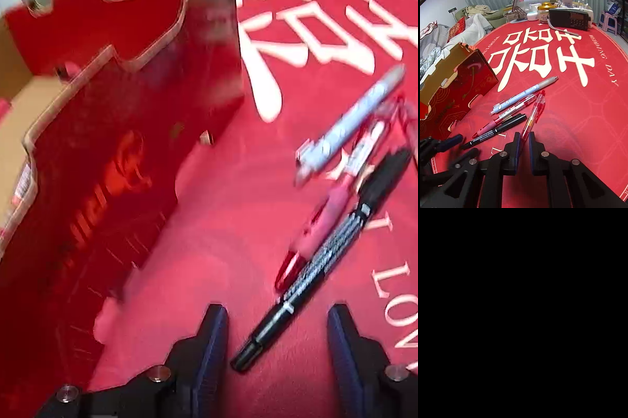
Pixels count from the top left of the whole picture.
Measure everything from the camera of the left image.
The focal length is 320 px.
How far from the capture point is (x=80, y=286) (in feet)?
0.352

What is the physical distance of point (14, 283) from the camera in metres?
0.078

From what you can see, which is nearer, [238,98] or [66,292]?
[66,292]

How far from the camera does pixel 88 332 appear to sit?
11.8 centimetres

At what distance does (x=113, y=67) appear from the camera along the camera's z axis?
0.089 metres

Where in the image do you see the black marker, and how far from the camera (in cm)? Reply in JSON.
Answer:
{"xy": [326, 254], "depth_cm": 12.4}

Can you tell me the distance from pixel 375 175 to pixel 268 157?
57 millimetres

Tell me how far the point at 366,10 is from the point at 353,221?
0.865 ft

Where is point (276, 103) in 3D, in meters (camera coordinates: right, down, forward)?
(0.040, -0.067, 0.188)

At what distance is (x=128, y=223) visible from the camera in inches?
4.98

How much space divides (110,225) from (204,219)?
5.2 centimetres

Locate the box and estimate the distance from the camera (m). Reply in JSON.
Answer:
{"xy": [104, 170], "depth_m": 0.104}

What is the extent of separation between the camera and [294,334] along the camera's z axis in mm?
118

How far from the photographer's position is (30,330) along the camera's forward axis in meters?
0.086

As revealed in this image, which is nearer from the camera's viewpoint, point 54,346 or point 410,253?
point 54,346

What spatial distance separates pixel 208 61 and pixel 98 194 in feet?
0.265

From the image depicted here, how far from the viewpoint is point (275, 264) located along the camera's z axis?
0.443ft

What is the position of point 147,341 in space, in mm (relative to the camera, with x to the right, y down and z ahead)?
(-29, 57, 129)

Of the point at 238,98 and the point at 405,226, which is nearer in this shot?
the point at 405,226
